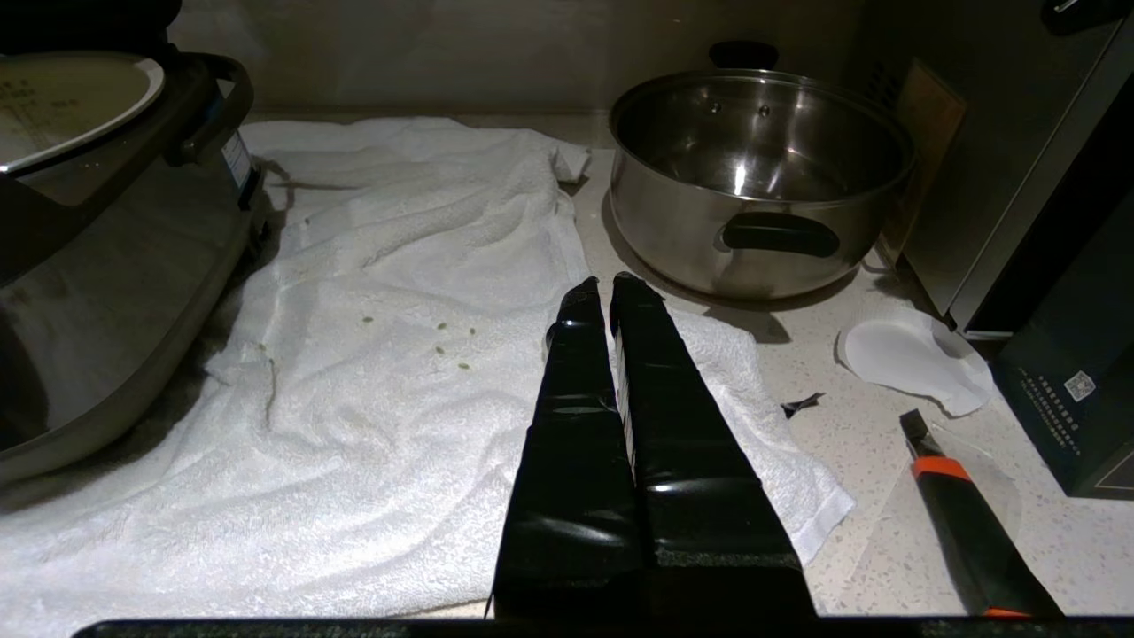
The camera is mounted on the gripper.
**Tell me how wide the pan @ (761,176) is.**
Somewhere near 0.225 meters.

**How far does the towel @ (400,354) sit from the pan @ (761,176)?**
Roughly 0.399 meters in a straight line.

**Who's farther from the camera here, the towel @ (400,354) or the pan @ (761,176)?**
The more distant is the pan.

